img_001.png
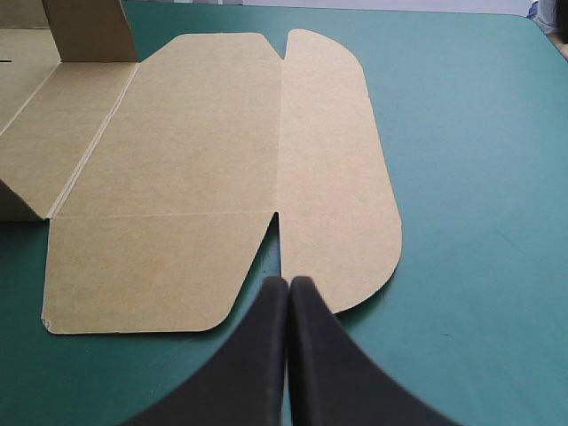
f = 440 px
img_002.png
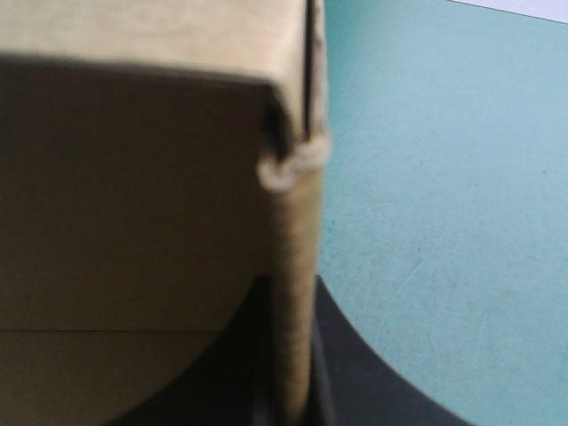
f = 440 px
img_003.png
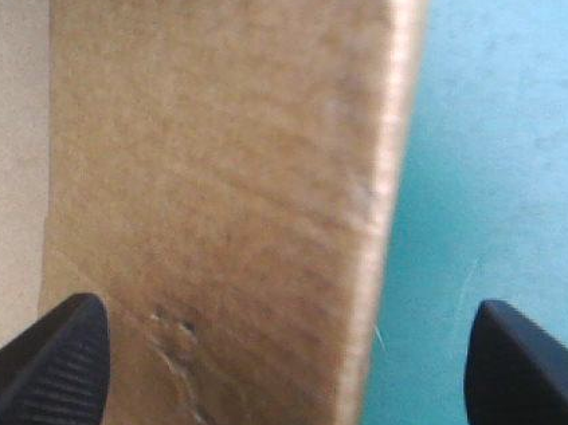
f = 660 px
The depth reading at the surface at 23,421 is 8.9 cm.
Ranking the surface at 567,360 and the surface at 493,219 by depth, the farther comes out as the surface at 493,219.
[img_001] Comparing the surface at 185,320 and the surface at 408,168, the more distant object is the surface at 408,168.
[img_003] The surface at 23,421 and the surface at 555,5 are 16.0 cm apart.
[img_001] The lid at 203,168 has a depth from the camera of 39.8 cm.
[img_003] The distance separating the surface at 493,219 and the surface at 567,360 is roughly 9.6 cm.
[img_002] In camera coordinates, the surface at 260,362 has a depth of 7.7 cm.
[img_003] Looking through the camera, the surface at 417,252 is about 19.5 cm away.
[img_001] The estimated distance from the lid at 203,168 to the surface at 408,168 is 18.8 cm.
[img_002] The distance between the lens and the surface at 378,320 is 22.4 cm.
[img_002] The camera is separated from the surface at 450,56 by 35.8 cm.
